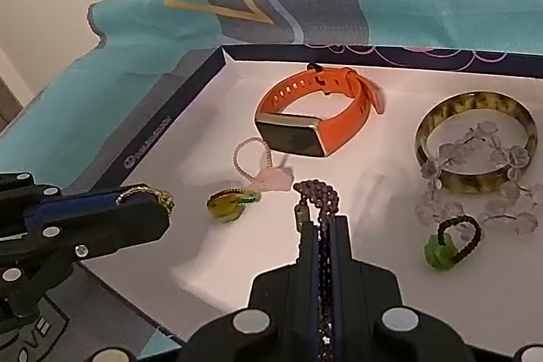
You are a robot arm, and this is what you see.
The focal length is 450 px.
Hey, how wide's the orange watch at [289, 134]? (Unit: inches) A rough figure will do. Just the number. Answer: 3
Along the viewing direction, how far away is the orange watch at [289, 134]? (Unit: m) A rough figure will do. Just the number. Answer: 0.24
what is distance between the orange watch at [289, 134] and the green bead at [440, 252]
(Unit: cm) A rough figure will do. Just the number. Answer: 11
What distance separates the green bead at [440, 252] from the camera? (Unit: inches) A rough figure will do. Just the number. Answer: 7
